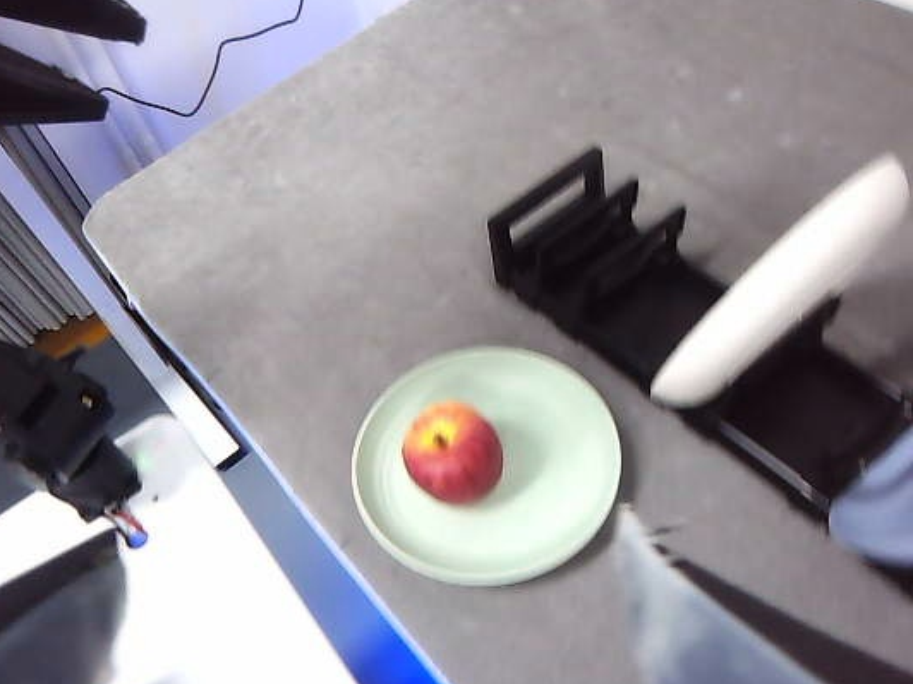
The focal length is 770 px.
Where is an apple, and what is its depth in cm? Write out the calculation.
Pixel: (450, 451)
Opposite edges: (414, 420), (493, 486)
Size in the image = sqrt((493 - 414)**2 + (486 - 420)**2) = 103 px
Real size ~ 7.4 cm
Distance from the camera = focal length * real size / size in the image = 770 * 7.4 / 103 = 55.3 cm
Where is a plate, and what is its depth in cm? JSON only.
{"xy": [553, 438], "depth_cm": 59.7}
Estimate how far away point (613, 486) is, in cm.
55.2
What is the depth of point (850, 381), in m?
0.565
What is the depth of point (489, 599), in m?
0.543
